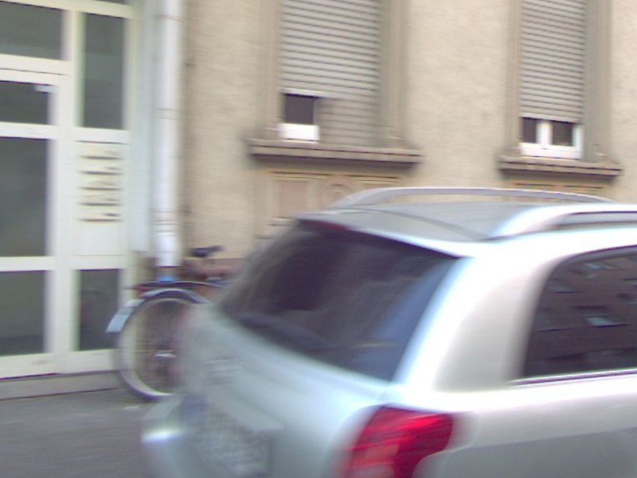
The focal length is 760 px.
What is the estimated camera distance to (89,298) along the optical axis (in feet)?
22.8

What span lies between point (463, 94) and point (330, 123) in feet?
4.14

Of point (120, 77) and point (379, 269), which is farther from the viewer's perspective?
point (120, 77)

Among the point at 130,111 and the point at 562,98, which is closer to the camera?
the point at 130,111

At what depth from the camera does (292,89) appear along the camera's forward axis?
6161 mm

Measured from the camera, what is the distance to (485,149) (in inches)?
271

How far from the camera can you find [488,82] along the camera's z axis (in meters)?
6.87

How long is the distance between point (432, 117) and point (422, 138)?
0.71 feet

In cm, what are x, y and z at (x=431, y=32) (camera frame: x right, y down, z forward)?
(99, -174, 653)

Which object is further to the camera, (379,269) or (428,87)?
(428,87)

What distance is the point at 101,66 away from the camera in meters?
6.33

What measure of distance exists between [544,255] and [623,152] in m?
6.09

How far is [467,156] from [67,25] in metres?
3.51

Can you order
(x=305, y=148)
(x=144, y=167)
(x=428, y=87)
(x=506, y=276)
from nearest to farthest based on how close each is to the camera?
(x=506, y=276) < (x=144, y=167) < (x=305, y=148) < (x=428, y=87)

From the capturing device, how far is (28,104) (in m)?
7.02

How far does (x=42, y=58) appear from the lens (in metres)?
5.42

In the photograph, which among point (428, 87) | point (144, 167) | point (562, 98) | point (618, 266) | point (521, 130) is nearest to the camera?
point (618, 266)

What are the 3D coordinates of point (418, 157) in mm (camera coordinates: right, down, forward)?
(847, -665, 6373)

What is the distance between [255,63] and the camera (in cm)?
579

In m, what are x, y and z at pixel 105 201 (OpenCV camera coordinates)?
(-1.58, -0.27, 5.73)

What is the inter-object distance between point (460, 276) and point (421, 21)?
489 centimetres

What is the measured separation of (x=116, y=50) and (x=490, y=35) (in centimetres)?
330

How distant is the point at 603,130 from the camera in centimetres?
756
